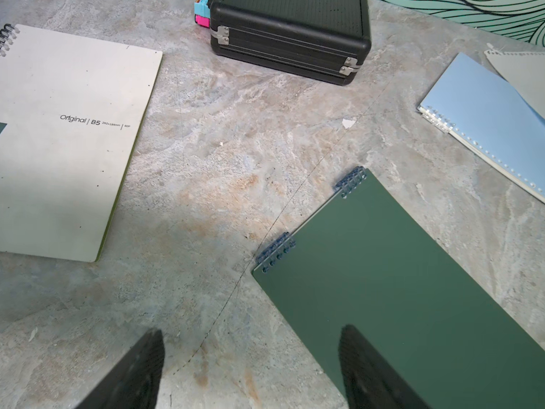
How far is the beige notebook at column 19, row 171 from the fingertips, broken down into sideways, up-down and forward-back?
Left: 23.2 cm, up: 0.1 cm, forward: 16.4 cm.
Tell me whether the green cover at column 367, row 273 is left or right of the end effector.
Right.
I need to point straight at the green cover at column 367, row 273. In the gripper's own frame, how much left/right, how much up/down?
Right: 12.1 cm, down: 9.2 cm.
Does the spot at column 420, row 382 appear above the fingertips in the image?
No.
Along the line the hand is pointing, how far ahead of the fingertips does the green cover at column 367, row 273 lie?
12.9 cm.
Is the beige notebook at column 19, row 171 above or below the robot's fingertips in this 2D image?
Above.
